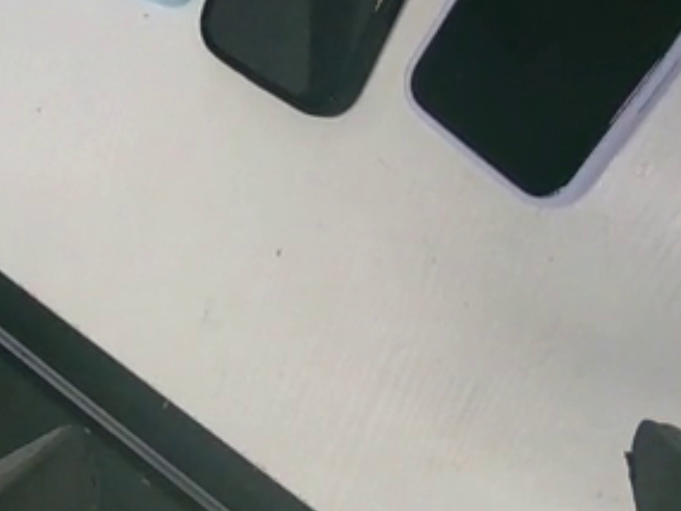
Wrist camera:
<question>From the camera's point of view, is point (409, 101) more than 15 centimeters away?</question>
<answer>yes</answer>
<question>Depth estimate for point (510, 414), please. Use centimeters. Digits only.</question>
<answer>32</answer>
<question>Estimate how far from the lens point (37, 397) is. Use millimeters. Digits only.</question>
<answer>436</answer>
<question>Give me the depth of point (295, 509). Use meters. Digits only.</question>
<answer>0.37</answer>
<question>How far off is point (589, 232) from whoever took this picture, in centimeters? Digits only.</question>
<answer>30</answer>
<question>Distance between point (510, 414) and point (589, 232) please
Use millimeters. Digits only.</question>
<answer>68</answer>
